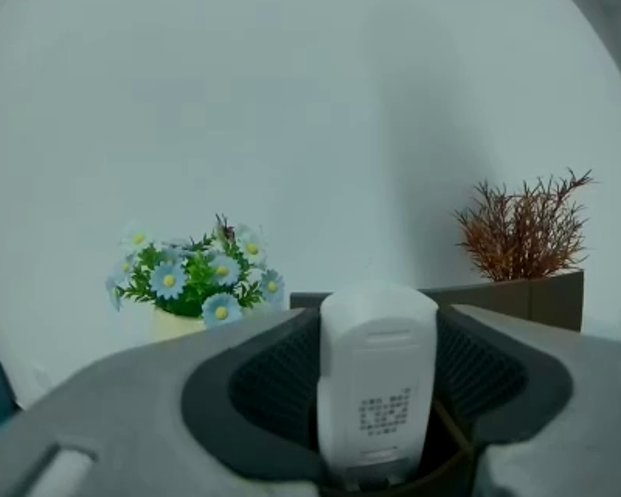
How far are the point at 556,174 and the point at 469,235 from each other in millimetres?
328

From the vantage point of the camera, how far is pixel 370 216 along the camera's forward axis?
35.3cm

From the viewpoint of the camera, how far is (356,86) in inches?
12.70

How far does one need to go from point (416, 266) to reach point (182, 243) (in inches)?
13.17

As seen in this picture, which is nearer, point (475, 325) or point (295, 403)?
point (475, 325)

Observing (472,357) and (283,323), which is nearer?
(472,357)

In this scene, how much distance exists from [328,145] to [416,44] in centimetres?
27.4

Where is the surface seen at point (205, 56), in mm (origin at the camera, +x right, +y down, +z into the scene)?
(-203, -309, 324)

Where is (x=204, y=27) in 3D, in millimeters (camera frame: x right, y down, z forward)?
(-227, -378, 316)

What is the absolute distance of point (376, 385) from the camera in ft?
0.305

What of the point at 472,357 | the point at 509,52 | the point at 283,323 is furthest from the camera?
the point at 509,52

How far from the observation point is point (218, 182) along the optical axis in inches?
13.84

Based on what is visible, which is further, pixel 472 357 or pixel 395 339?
pixel 395 339

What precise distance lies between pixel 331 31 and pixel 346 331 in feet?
1.512

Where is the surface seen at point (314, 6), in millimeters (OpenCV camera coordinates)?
(-26, -433, 300)

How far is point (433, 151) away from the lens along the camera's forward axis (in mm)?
334

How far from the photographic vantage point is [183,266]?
0.238 meters

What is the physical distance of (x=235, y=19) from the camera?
12.27 inches

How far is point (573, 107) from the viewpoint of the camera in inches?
11.36

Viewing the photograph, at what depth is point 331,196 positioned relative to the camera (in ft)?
1.147

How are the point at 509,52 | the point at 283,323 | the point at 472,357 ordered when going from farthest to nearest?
1. the point at 509,52
2. the point at 283,323
3. the point at 472,357

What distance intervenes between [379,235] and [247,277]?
0.665ft
